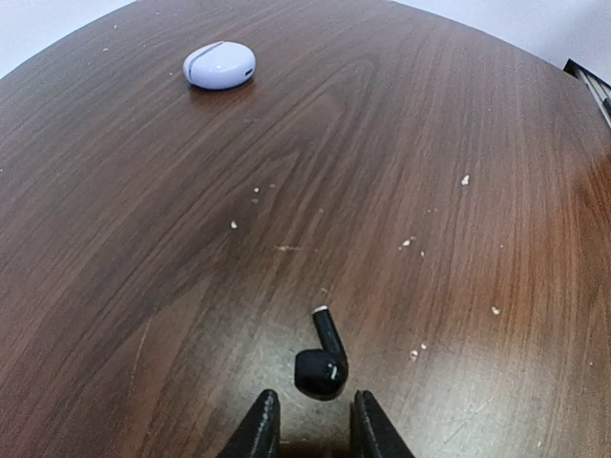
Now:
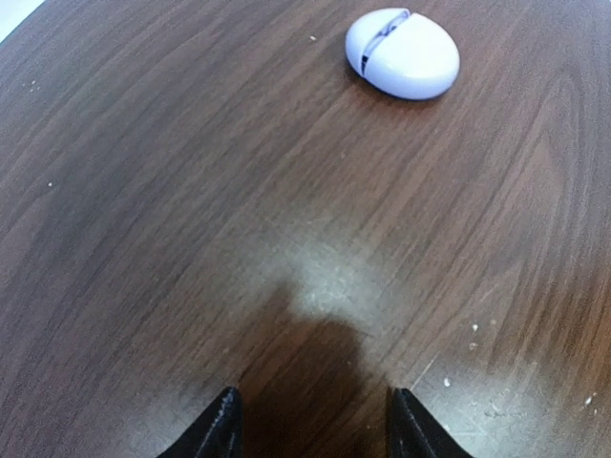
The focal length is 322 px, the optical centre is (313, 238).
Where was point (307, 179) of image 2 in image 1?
[150, 136]
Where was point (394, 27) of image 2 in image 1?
[209, 50]
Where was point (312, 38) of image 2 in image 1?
[170, 74]
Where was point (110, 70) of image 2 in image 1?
[48, 109]
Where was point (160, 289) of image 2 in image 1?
[57, 203]
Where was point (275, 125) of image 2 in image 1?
[137, 117]
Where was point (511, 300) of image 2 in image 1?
[288, 172]
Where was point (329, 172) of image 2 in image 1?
[164, 130]
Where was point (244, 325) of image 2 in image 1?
[100, 209]
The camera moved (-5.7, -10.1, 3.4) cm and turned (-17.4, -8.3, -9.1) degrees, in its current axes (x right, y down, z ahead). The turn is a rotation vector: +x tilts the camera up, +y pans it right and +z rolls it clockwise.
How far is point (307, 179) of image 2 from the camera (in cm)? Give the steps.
Same point in image 1: (150, 136)
Lens distortion: too large to triangulate
Depth by eye ≈ 11.8 cm
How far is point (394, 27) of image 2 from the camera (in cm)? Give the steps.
Same point in image 1: (209, 50)
Lens distortion: too large to triangulate
Depth by eye ≈ 11.5 cm
